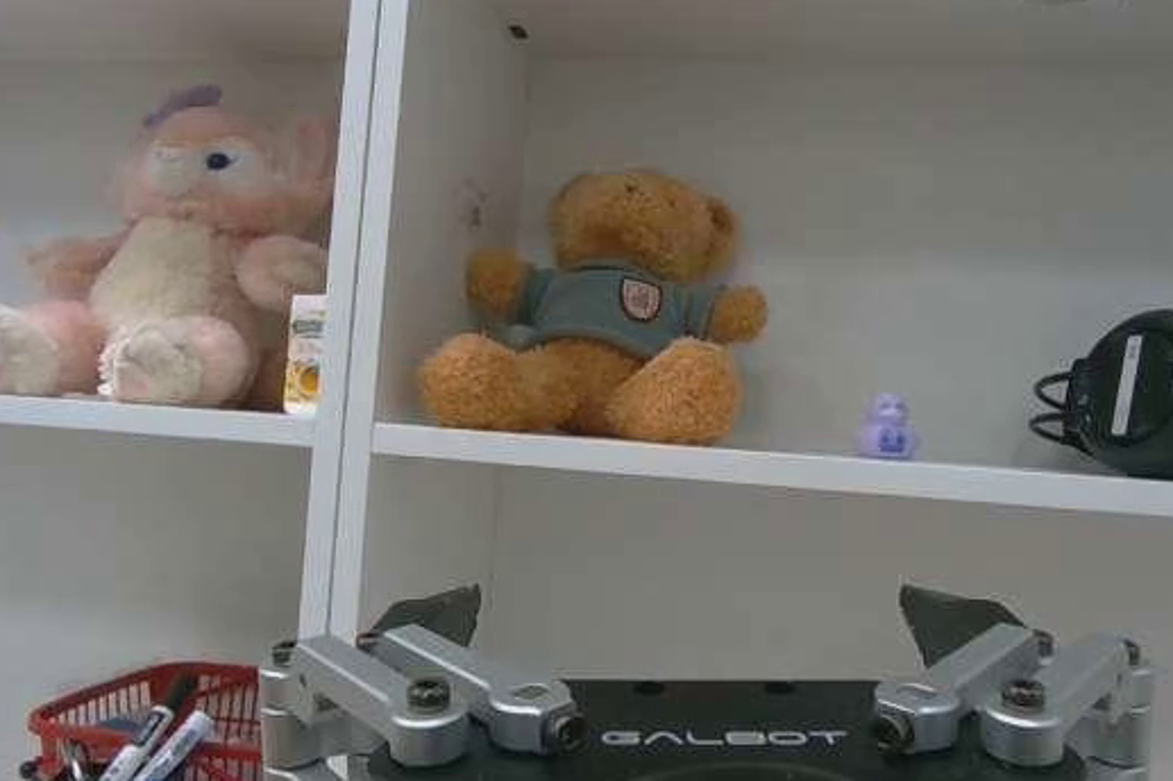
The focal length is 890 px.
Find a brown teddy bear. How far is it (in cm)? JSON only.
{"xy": [618, 353], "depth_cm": 61.7}
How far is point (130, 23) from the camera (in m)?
0.743
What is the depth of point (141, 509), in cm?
81.5
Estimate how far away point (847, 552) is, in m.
0.711
